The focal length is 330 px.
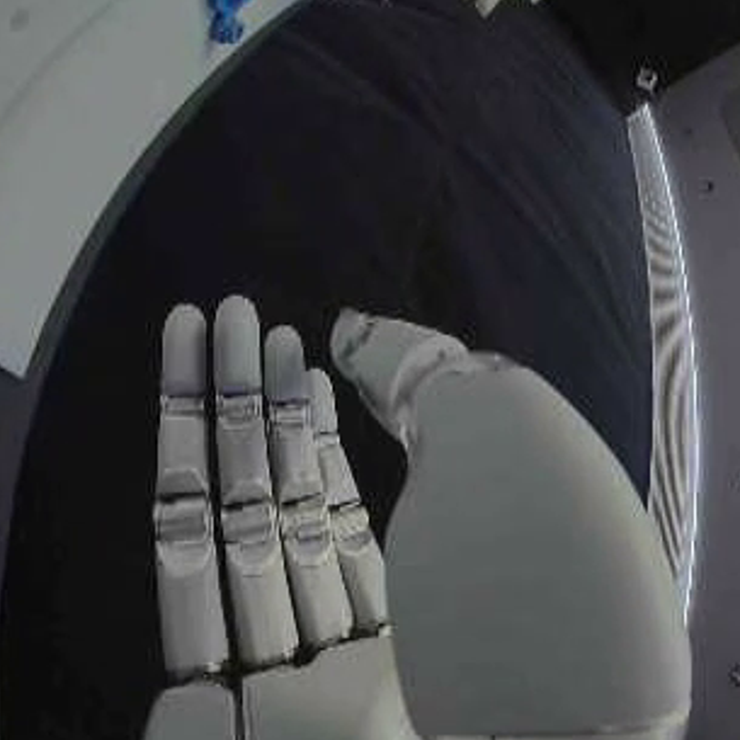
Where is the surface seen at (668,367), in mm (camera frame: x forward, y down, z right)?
(1227, -79, 1497)

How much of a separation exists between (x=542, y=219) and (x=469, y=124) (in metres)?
0.359

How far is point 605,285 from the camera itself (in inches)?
46.06

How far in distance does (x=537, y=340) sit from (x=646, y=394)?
0.905m

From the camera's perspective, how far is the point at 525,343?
2.840 ft

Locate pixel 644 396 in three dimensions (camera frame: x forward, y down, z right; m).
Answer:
(1.204, 0.050, 1.290)

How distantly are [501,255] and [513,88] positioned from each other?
0.739 meters

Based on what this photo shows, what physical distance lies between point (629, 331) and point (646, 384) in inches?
9.73

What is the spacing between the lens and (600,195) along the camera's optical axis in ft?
4.327

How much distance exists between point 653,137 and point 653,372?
1.561 meters

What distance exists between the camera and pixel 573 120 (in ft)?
4.420

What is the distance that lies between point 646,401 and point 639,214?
1096mm

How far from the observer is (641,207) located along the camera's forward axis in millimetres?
1639

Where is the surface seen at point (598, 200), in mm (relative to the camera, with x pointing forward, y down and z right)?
(1289, -711, 1066)

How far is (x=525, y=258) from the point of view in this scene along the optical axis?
36.73 inches

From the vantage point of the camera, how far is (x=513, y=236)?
36.37 inches

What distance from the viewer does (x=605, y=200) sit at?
133.6 centimetres

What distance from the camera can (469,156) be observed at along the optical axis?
90.1 centimetres

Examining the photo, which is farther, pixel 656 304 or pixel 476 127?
pixel 656 304

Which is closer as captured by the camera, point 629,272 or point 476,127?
point 476,127

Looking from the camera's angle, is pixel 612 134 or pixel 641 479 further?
pixel 612 134
